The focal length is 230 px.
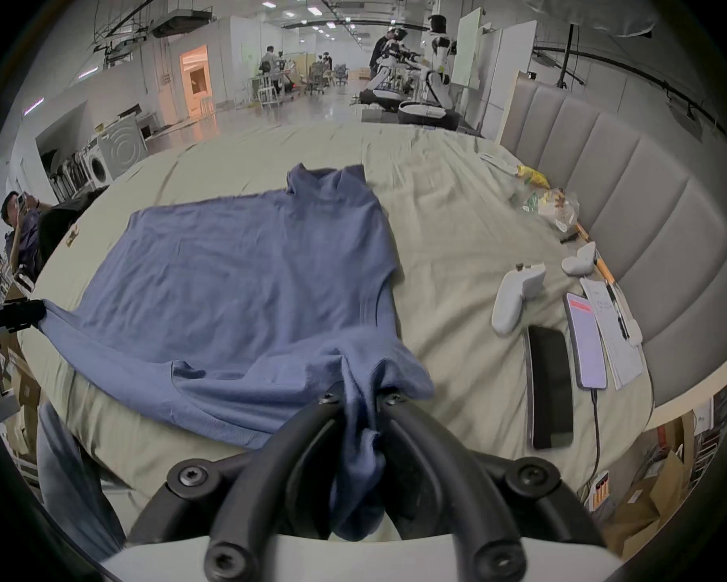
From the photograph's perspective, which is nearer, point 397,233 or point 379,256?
point 379,256

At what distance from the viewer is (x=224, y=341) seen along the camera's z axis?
228 millimetres

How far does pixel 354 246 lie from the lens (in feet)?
1.009

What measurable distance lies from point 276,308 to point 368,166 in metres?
0.405

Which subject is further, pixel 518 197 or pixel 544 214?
pixel 518 197

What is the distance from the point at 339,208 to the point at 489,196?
343 mm

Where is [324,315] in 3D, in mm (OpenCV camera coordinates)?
(-45, 28, 256)

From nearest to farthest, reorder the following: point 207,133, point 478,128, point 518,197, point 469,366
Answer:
point 469,366, point 518,197, point 478,128, point 207,133

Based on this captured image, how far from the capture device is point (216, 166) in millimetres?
512

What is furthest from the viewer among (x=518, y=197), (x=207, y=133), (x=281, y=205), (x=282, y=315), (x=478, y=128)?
(x=207, y=133)

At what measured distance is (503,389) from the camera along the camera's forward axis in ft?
0.687

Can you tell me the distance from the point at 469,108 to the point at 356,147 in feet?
12.449

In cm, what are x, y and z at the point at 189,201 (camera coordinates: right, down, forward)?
(-40.2, -20.6, 40.0)

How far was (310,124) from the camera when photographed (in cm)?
75.1

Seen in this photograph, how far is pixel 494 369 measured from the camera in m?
0.223

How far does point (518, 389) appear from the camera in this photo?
207 mm

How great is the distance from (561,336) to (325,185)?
466 mm

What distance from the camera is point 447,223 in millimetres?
371

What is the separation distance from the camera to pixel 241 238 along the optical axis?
32.5 cm

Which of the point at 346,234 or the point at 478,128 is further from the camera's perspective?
the point at 478,128

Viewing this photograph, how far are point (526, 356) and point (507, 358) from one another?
33 millimetres

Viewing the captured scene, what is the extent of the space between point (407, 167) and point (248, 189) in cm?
37.2

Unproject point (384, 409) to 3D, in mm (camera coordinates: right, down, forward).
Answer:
(8, 46, 82)
